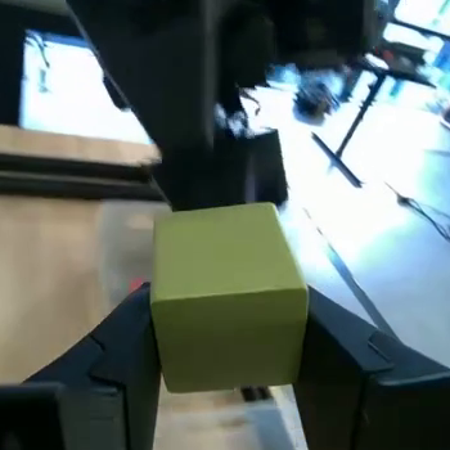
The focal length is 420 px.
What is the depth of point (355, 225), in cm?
253.6
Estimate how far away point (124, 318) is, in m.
0.084
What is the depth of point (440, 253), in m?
2.544
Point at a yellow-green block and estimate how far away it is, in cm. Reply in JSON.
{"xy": [230, 296], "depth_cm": 8.2}
